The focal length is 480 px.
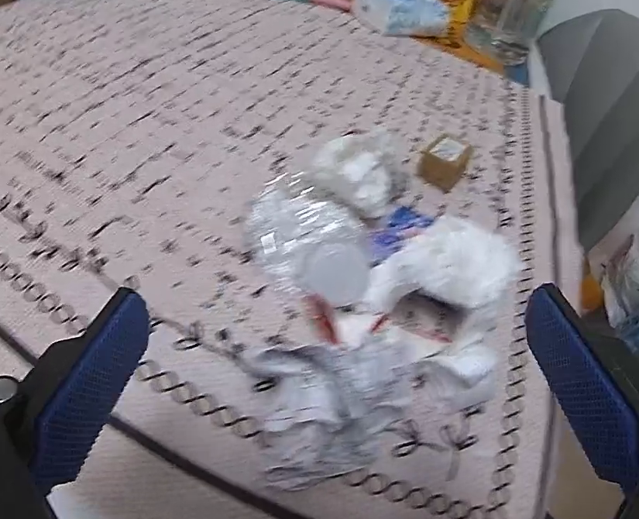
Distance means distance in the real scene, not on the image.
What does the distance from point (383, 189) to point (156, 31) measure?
1.120 ft

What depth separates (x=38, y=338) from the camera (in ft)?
0.682

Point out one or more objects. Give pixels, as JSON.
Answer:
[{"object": "flattened clear plastic bottle", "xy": [304, 228]}]

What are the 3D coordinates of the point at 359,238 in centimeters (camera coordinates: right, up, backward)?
(2.4, 1.3, -28.4)

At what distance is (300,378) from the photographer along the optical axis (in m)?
0.188

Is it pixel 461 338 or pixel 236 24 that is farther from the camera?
pixel 236 24

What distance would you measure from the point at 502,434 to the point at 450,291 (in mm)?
88

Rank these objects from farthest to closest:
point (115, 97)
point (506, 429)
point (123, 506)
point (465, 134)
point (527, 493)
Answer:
point (465, 134) > point (115, 97) > point (506, 429) > point (527, 493) > point (123, 506)

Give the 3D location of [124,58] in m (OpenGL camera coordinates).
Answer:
(-0.194, 0.187, -0.406)

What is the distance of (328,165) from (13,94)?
282 millimetres

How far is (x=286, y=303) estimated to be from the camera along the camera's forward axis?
26.8 cm

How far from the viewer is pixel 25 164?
28.2cm

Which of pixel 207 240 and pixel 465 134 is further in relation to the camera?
pixel 465 134

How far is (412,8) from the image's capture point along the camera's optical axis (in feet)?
2.011

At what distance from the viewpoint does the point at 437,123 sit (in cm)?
46.8

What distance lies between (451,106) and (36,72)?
44.2 cm

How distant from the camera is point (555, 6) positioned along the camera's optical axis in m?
0.902

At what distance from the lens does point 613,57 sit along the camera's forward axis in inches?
32.50
